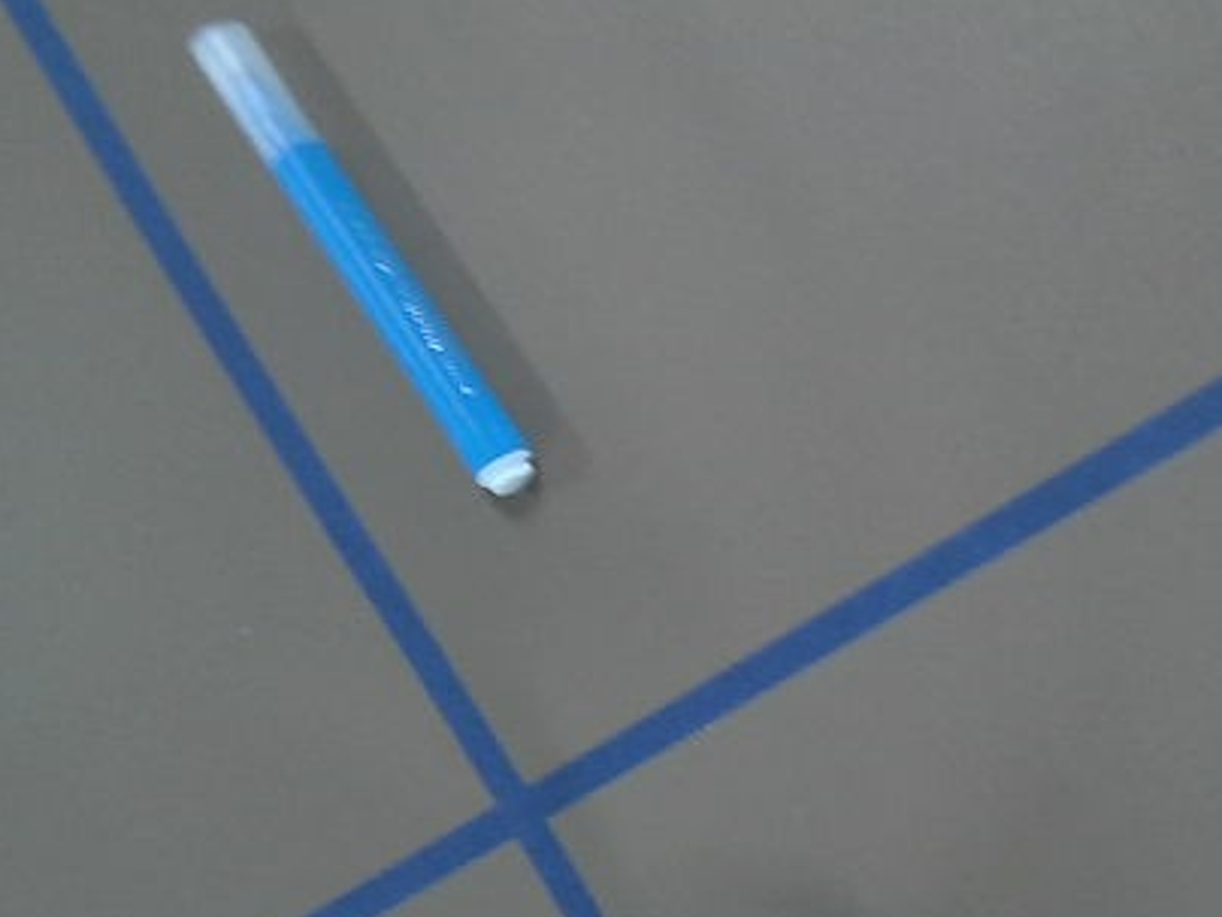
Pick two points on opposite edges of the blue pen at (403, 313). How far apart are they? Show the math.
Physical size ≈ 16.2 cm
Opposite edges: (210, 25), (520, 488)
Size in pixels = sqrt((520 - 210)^2 + (488 - 25)^2) = 557 px
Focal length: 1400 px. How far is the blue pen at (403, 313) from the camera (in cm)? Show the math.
Distance = focal length * physical size / size in pixels = 1400 * 16.2 / 557 = 40.7 cm
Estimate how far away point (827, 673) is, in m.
0.394
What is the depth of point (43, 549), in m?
0.455
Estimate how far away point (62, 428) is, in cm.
44.9
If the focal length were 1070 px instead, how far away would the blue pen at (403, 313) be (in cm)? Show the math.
Distance = focal length * physical size / size in pixels = 1070 * 16.2 / 557 = 31.1 cm
